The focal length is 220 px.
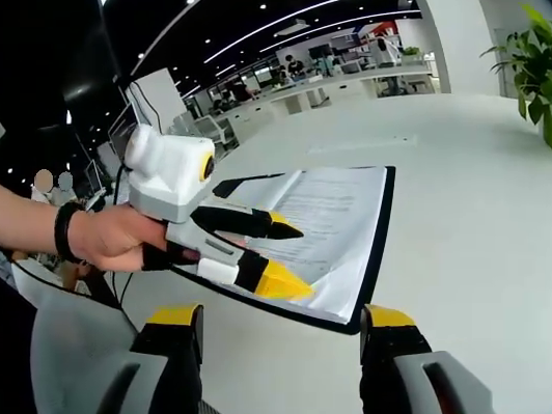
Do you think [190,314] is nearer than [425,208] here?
Yes

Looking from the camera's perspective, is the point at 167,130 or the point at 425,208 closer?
the point at 425,208

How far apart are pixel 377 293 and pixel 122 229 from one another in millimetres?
259

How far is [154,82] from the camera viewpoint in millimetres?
3684

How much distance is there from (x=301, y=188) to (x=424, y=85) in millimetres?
3977

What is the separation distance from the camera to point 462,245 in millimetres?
187

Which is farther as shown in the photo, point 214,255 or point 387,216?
point 387,216

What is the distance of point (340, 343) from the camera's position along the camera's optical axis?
0.559 feet

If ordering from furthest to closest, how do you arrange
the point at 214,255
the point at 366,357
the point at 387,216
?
the point at 387,216 → the point at 214,255 → the point at 366,357

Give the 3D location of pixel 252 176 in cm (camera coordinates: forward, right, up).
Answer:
(58.9, -6.3, 8.2)

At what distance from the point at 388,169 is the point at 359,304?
0.275 m

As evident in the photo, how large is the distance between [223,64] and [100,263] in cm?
605.1

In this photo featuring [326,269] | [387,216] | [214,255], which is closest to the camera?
[214,255]

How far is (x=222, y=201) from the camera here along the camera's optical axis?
0.245m

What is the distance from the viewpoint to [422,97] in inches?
28.49

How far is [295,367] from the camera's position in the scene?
0.166 metres

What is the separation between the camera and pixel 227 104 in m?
4.745

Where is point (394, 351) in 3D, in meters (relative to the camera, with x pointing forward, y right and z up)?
(0.057, 0.042, -0.051)

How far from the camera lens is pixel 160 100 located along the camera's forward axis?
3800mm

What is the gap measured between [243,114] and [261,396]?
303.9cm

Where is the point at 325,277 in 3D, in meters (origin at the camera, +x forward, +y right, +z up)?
(0.225, 0.054, -0.076)

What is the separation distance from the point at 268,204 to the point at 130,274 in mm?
374

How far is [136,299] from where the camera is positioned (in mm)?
337
